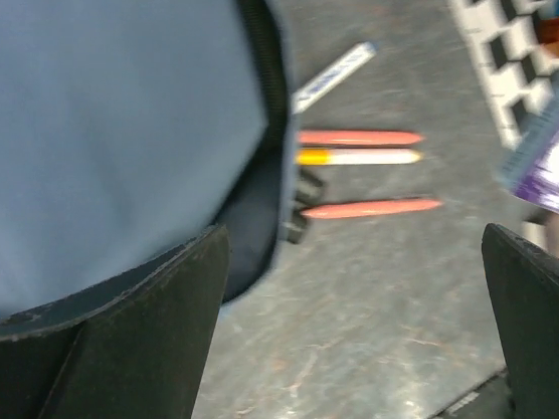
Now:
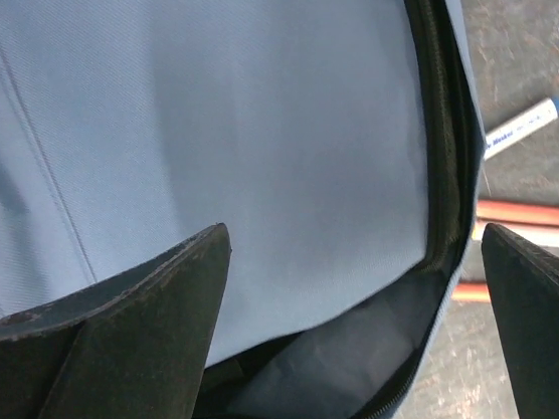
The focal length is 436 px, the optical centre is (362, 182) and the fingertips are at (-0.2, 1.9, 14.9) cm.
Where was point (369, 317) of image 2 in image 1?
[241, 209]
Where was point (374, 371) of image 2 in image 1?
[252, 244]
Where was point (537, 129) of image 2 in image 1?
[359, 67]
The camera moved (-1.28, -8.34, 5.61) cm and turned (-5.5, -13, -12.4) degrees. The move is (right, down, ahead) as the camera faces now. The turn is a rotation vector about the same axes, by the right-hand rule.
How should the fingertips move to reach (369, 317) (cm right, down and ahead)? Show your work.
In image 1: (241, 209)
Lens distortion: small
Corrected for the turn = (241, 209) rotated by (5.5, 13, 12.4) degrees = (344, 152)
Parallax in y = 152 − 317 = -165 px
Pixels from centre = 152 − 182 = -30 px
Depth = (focal length × move down − pixels from centre × move ahead) ÷ parallax = (436 × (-8.34) − (-30) × 5.61) ÷ (-165) = (-3636.24 − (-168.3)) ÷ (-165) = -3467.94 ÷ (-165) = 21.0 cm
Right of the camera = (x − centre x) × depth ÷ focal length = (369 − 362) × 21.0 ÷ 436 = 0.3 cm
Down from the camera = (y − centre y) × depth ÷ focal length = (317 − 182) × 21.0 ÷ 436 = 6.5 cm
Offset = (right, down, depth) − fingertips = (0.3, 6.5, 21.0) − (-0.2, 1.9, 14.9) = (0.5, 4.6, 6.1) cm
Between the fingers? no
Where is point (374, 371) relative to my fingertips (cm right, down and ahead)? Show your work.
In image 1: (252, 244)
Lens distortion: small
Corrected for the turn = (252, 244) rotated by (5.5, 13, 12.4) degrees = (347, 187)
Parallax in y = 187 − 371 = -184 px
Pixels from centre = 187 − 182 = 5 px
Depth = (focal length × move down − pixels from centre × move ahead) ÷ parallax = (436 × (-8.34) − 5 × 5.61) ÷ (-184) = (-3636.24 − 28.05) ÷ (-184) = -3664.29 ÷ (-184) = 19.9 cm
Right of the camera = (x − centre x) × depth ÷ focal length = (374 − 362) × 19.9 ÷ 436 = 0.5 cm
Down from the camera = (y − centre y) × depth ÷ focal length = (371 − 182) × 19.9 ÷ 436 = 8.6 cm
Offset = (right, down, depth) − fingertips = (0.5, 8.6, 19.9) − (-0.2, 1.9, 14.9) = (0.7, 6.7, 5.0) cm
Between the fingers? no
